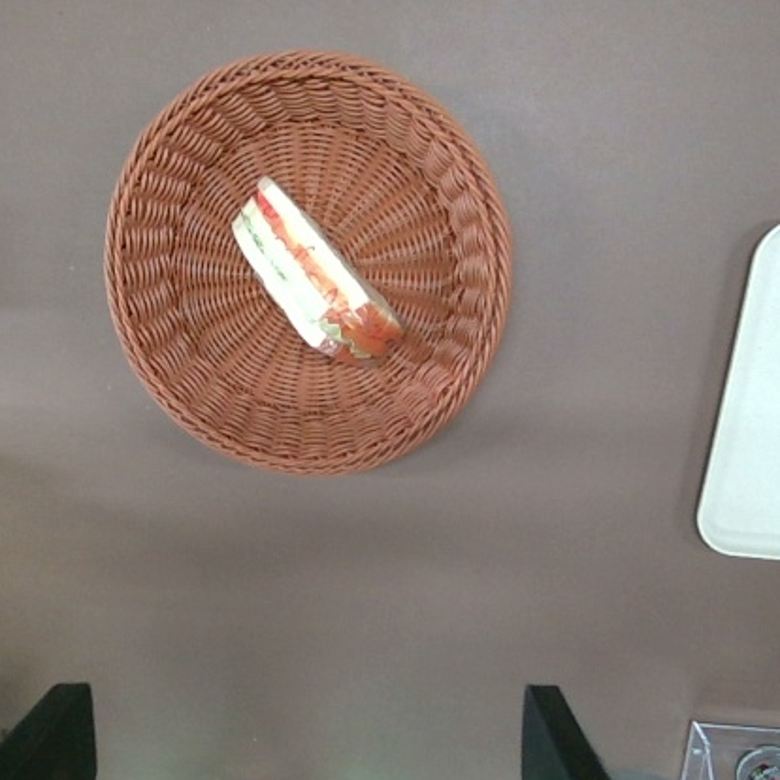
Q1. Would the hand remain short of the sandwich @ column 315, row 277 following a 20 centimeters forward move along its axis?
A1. yes

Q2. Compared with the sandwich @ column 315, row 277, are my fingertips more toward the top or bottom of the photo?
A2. bottom

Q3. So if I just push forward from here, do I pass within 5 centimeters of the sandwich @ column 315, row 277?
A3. no

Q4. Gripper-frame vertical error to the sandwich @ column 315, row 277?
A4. 11.8 centimeters up

